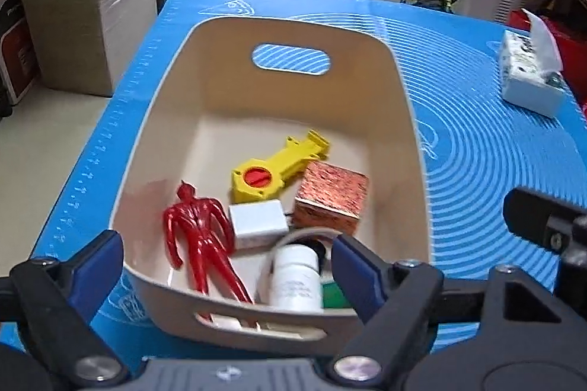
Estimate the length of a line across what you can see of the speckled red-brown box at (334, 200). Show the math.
Physical size ≈ 5.8 cm
Opposite edges: (297, 191), (363, 207)
Size in the image = √((363 − 297)² + (207 − 191)²) = 68 px
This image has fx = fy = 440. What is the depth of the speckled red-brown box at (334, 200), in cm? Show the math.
Depth = focal length × physical size ÷ size in the image = 440 × 5.8 ÷ 68 = 37.5 cm
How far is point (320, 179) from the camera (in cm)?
38.3
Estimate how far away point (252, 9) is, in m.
0.684
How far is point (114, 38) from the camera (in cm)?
115.0
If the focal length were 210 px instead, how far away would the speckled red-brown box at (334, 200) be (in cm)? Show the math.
Depth = focal length × physical size ÷ size in the image = 210 × 5.8 ÷ 68 = 17.9 cm
